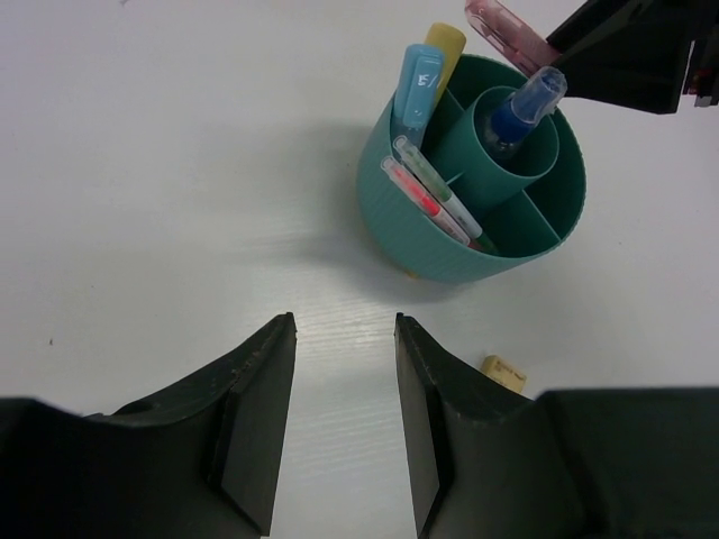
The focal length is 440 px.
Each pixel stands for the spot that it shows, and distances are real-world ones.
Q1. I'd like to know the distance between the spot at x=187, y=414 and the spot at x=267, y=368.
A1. 43 millimeters

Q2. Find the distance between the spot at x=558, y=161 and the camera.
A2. 322 millimeters

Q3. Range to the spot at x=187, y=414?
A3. 67 millimeters

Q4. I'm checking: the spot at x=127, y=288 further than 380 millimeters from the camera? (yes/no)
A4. no

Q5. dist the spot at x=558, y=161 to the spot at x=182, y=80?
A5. 288 millimeters

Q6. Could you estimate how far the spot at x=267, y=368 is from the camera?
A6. 110 millimeters

